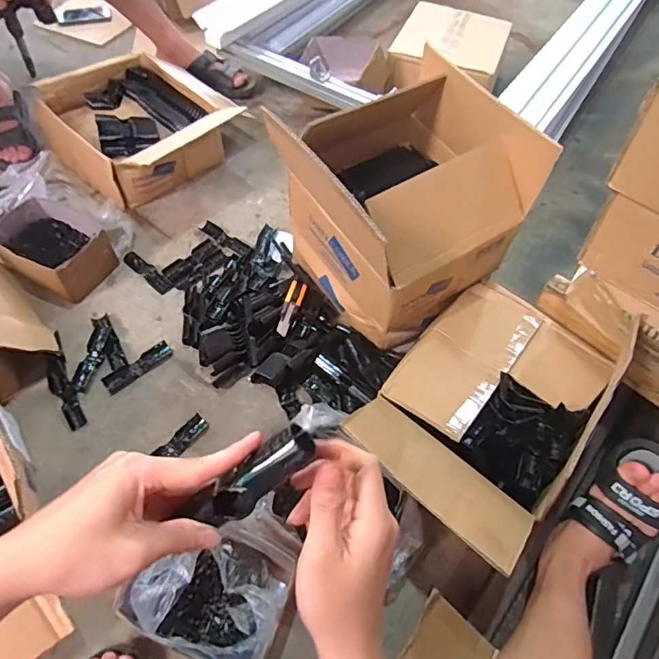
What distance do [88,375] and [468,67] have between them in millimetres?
1149

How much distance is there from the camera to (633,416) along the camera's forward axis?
34.26 inches

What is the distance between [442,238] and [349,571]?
55.5cm

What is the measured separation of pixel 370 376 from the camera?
0.93 metres

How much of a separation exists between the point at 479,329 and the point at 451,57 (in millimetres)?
818

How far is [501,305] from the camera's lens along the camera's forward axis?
925 mm

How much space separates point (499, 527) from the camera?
2.096 ft

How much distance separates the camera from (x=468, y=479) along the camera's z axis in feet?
2.32

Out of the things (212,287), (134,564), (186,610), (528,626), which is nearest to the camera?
(134,564)

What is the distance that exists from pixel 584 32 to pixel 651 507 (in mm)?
1187

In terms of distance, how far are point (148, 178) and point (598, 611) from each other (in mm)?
1139

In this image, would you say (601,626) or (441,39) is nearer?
(601,626)

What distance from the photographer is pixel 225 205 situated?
1198mm

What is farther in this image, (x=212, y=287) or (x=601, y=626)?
(x=212, y=287)

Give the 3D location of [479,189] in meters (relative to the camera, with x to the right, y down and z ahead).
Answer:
(0.225, -0.210, 0.769)

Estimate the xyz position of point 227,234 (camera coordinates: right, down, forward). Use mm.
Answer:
(-226, -210, 1135)

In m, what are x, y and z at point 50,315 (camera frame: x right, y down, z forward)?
(-0.549, -0.027, 1.012)

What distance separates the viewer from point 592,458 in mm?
856

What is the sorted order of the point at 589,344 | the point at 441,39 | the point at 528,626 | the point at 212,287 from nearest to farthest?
the point at 528,626
the point at 589,344
the point at 212,287
the point at 441,39

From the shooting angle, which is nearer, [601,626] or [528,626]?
[528,626]

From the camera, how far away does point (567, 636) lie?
568mm

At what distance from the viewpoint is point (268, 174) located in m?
1.25

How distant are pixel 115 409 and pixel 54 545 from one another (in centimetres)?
62.0
